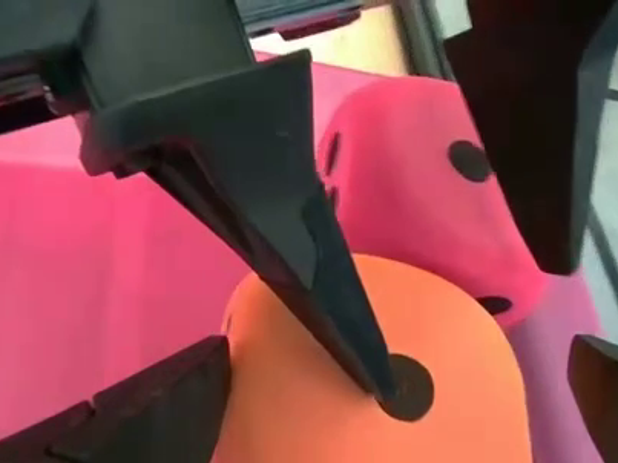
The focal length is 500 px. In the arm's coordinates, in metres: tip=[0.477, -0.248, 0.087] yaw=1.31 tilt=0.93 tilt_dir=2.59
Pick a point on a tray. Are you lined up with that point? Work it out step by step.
Tray: pixel (9, 307)
Spot straight below the gripper: (393, 369)
Gap right in the image ≈ -0.104 m
Gap up in the image ≈ 0.037 m
Image right, in the arm's axes = (cos(yaw), sin(yaw)) = (cos(1.31), sin(1.31)) = (0.258, 0.966)
Image up, in the arm's axes = (-sin(yaw), cos(yaw)) = (-0.966, 0.258)
Move = gap right × image right + gap up × image up = -0.104 × (0.258, 0.966) + 0.037 × (-0.966, 0.258) = (-0.063, -0.091) m
Target = tip + move = (0.477, -0.248) + (-0.063, -0.091) = (0.414, -0.339) m
Distance to move = √((-0.063)² + (-0.091)²) = 0.111 m
Lined up (within 0.02 m)? 0.111 ≥ 0.02, so no
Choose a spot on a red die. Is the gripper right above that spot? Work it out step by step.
Red die: pixel (462, 200)
Spot straight below the gripper: (393, 369)
Gap right in the image ≈ 0.031 m
Gap up in the image ≈ 0.064 m
Image right, in the arm's axes = (cos(yaw), sin(yaw)) = (cos(1.31), sin(1.31)) = (0.258, 0.966)
Image up, in the arm's axes = (-sin(yaw), cos(yaw)) = (-0.966, 0.258)
Move = gap right × image right + gap up × image up = 0.031 × (0.258, 0.966) + 0.064 × (-0.966, 0.258) = (-0.054, 0.046) m
Target = tip + move = (0.477, -0.248) + (-0.054, 0.046) = (0.423, -0.202) m
Distance to move = √((-0.054)² + 0.046²) = 0.071 m
Lined up (within 0.02 m)? 0.071 ≥ 0.02, so no
